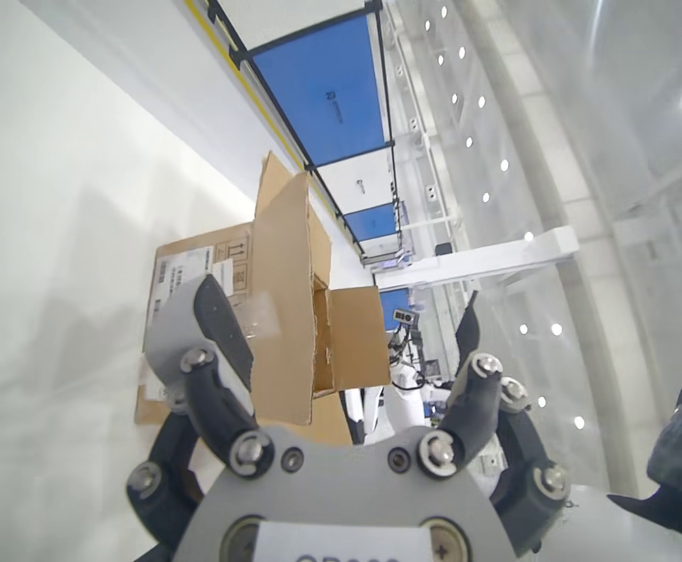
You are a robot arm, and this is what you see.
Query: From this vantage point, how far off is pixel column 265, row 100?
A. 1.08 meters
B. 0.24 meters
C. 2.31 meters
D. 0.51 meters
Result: C
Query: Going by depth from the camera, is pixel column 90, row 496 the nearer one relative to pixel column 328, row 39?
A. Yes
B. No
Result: A
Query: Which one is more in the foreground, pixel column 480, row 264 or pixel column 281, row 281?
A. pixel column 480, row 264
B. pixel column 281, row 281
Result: B
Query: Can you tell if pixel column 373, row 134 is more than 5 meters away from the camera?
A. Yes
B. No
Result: B
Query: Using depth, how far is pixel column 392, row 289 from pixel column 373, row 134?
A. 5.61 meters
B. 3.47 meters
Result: A
